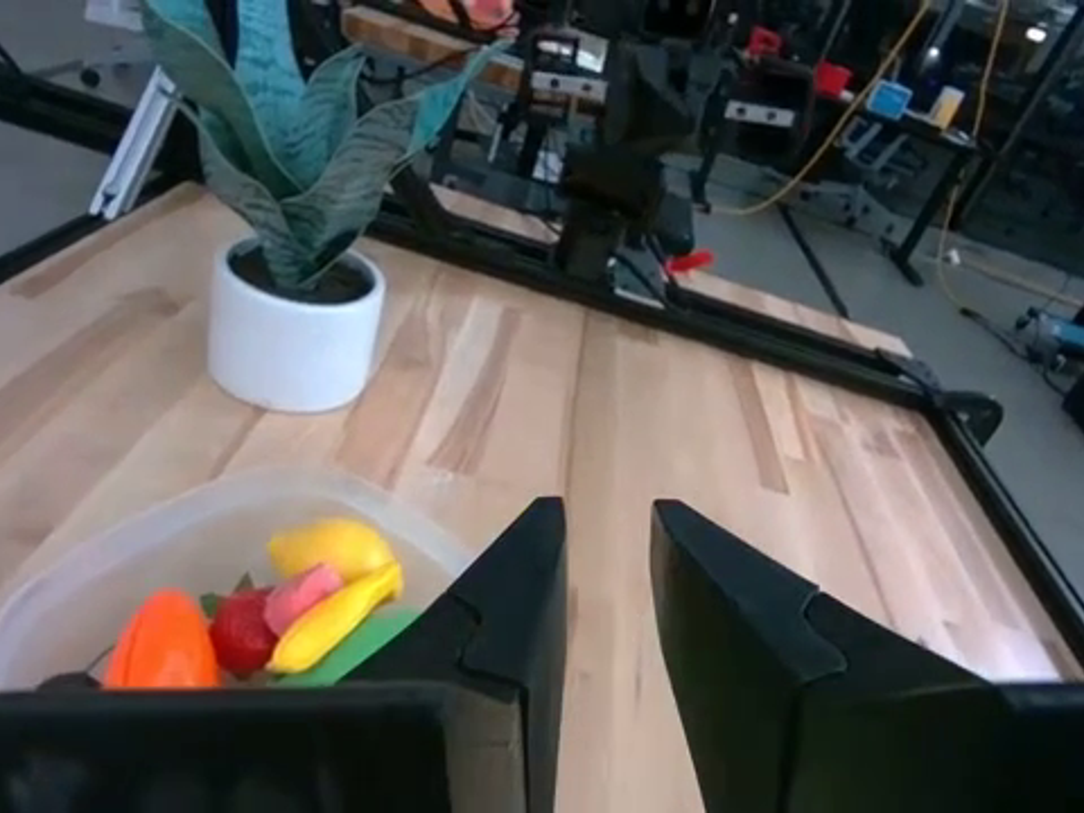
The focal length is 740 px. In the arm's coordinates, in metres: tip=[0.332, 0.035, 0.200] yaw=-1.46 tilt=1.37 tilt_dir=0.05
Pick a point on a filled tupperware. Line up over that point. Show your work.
Filled tupperware: pixel (179, 592)
Going straight down, the gripper lands: below the image
Gap right in the image ≈ -0.109 m
Gap up in the image ≈ 0.118 m
Image right, in the arm's axes = (cos(yaw), sin(yaw)) = (cos(-1.46), sin(-1.46)) = (0.111, -0.994)
Image up, in the arm's axes = (-sin(yaw), cos(yaw)) = (0.994, 0.111)
Move = gap right * image right + gap up * image up = -0.109 * (0.111, -0.994) + 0.118 * (0.994, 0.111) = (0.105, 0.121) m
Goal = tip + move = (0.332, 0.035) + (0.105, 0.121) = (0.437, 0.156) m
Distance to move = sqrt(0.105^2 + 0.121^2) = 0.160 m
Already lined up (within 0.02 m)? 0.160 >= 0.02, so no
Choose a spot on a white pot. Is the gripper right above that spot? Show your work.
White pot: pixel (294, 330)
Going straight down, the gripper lands: below the image
Gap right in the image ≈ -0.117 m
Gap up in the image ≈ 0.285 m
Image right, in the arm's axes = (cos(yaw), sin(yaw)) = (cos(-1.46), sin(-1.46)) = (0.111, -0.994)
Image up, in the arm's axes = (-sin(yaw), cos(yaw)) = (0.994, 0.111)
Move = gap right * image right + gap up * image up = -0.117 * (0.111, -0.994) + 0.285 * (0.994, 0.111) = (0.270, 0.148) m
Goal = tip + move = (0.332, 0.035) + (0.270, 0.148) = (0.602, 0.183) m
Distance to move = sqrt(0.270^2 + 0.148^2) = 0.308 m
Lined up (within 0.02 m)? 0.308 >= 0.02, so no
